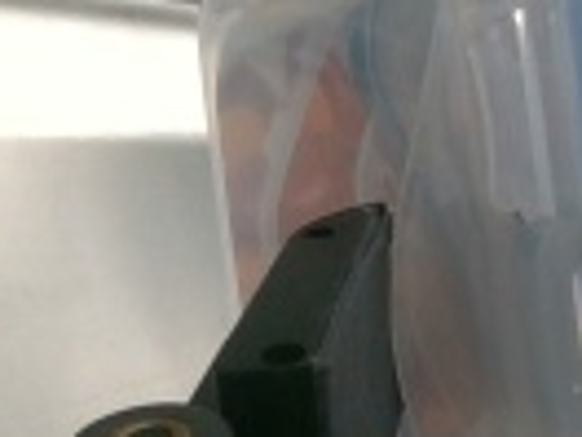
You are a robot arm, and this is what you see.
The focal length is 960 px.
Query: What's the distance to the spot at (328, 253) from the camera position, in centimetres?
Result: The camera is 10.2 cm from the spot at (328, 253).
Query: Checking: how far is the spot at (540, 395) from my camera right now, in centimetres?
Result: Estimated at 10.8 cm.
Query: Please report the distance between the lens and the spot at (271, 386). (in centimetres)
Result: 7.9 cm, roughly.
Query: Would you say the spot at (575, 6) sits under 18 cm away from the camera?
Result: Yes
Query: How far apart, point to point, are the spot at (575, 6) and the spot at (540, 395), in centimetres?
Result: 4.4 cm or so.
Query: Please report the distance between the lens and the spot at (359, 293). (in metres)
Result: Somewhere near 0.096 m.
